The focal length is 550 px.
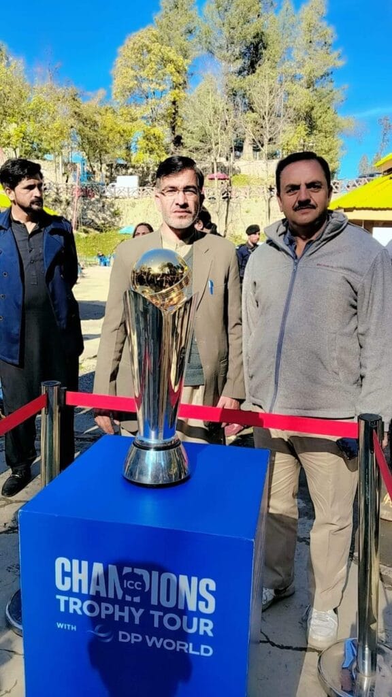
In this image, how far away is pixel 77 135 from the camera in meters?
37.1

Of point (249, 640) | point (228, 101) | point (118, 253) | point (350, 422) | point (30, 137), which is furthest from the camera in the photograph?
point (228, 101)

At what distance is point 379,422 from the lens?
166 cm

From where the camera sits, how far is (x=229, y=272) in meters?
2.24

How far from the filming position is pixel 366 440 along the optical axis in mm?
1669

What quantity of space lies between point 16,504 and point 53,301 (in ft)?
3.90

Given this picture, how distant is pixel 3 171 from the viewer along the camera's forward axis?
8.98 feet

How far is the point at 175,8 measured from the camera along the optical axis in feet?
124

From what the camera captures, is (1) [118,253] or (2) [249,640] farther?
(1) [118,253]

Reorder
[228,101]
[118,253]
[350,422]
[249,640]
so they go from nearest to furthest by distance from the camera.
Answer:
1. [249,640]
2. [350,422]
3. [118,253]
4. [228,101]

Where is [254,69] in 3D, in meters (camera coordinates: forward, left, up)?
(36.69, -3.90, 18.50)

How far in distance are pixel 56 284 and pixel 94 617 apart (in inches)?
81.8

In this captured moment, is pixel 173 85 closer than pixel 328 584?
No

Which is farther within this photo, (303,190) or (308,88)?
(308,88)

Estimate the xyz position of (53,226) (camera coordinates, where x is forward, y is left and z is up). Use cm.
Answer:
(296, 76, 65)

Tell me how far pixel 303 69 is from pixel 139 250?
36.3 metres

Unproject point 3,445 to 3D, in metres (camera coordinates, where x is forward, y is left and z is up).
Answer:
(4.02, 1.40, -0.70)

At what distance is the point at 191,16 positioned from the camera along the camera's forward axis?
3712 cm

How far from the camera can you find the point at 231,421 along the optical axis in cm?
200

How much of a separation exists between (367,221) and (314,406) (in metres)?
7.41

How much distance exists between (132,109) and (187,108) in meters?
4.02

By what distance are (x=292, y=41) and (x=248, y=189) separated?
11.0 meters

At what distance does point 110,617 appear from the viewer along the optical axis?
116cm
